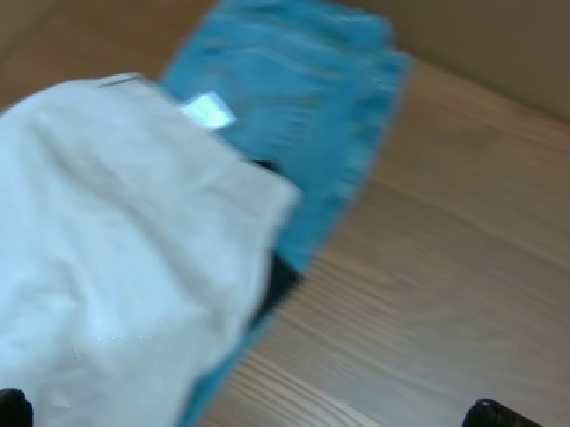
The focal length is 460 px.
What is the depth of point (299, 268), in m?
0.41
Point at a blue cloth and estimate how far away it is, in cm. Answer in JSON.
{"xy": [302, 69], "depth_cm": 45.1}
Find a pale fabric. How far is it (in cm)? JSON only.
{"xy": [59, 283], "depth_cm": 33.0}
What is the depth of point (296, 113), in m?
0.44
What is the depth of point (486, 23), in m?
0.45
